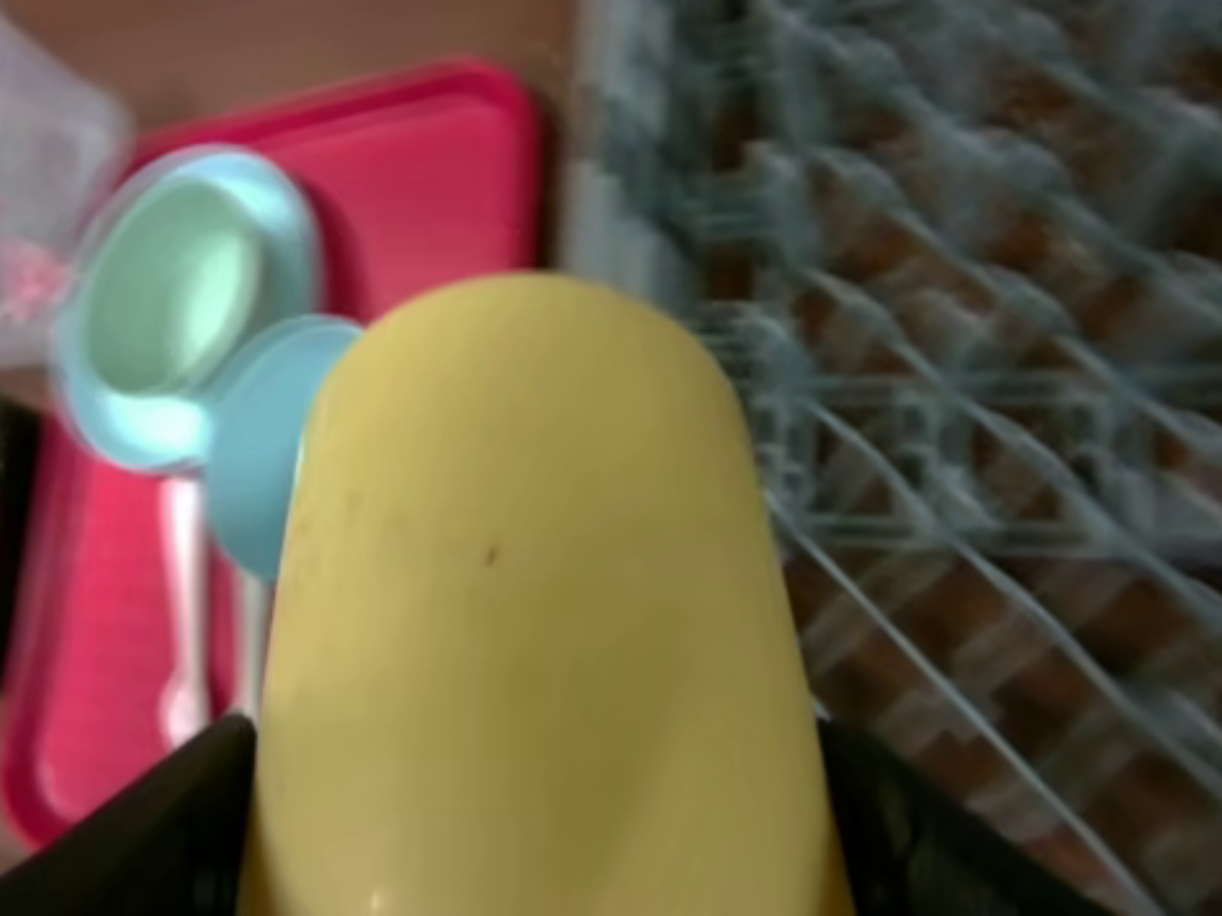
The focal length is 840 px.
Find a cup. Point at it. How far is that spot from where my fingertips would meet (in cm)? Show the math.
Where the fingertips would meet: at (538, 756), depth ≈ 9.5 cm
Cup: at (538, 559), depth ≈ 7.7 cm
Forward = object depth − fingertip depth = 7.7 − 9.5 = -1.8 cm
Right of the fingertips ≈ 0.0 cm
Down from the fingertips ≈ -2.5 cm
Distance = √(forward² + right² + down²) = √((-1.8)² + 0.0² + (-2.5)²) = 3.1 cm
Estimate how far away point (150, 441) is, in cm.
45.0
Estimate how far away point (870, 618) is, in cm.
30.0
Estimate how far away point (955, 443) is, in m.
0.296
